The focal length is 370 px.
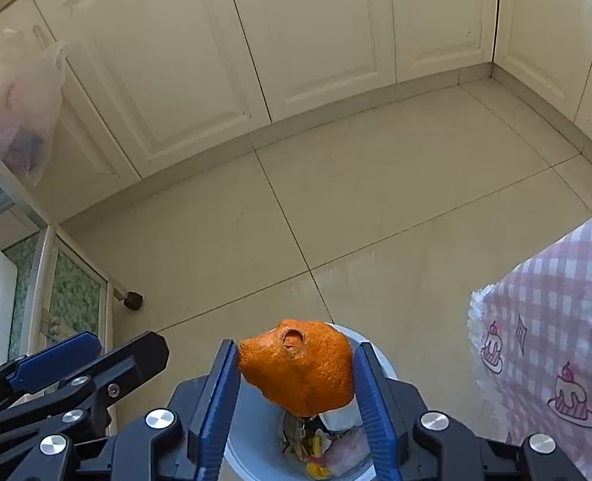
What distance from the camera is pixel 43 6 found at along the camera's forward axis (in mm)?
557

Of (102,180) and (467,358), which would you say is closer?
(467,358)

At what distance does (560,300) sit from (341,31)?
930 millimetres

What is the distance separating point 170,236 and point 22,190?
49.0 centimetres

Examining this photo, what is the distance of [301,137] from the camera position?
1.13 m

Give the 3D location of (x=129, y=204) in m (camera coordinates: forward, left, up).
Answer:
(1.104, 0.538, 0.122)

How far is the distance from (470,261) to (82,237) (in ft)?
3.79

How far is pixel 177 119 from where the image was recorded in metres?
0.95

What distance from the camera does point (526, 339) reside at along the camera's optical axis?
0.25 metres

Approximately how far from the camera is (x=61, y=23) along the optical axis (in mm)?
612

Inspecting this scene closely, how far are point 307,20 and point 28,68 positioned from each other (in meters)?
0.69

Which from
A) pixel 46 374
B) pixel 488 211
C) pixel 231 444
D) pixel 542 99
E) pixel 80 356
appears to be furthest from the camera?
pixel 542 99

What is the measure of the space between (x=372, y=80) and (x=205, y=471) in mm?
1165

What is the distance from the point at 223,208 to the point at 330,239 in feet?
1.07

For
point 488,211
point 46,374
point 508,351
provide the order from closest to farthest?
point 46,374 → point 508,351 → point 488,211

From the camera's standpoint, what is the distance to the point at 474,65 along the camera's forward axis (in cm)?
111.6

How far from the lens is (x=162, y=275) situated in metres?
0.93

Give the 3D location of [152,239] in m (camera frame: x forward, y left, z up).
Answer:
(1.008, 0.413, 0.006)

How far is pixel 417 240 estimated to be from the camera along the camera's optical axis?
841mm

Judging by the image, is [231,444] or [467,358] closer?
[231,444]

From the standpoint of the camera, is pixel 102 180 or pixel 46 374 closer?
pixel 46 374

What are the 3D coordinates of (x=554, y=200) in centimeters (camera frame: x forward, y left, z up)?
(82.3, -70.7, 11.8)

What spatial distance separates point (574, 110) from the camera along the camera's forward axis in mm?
837
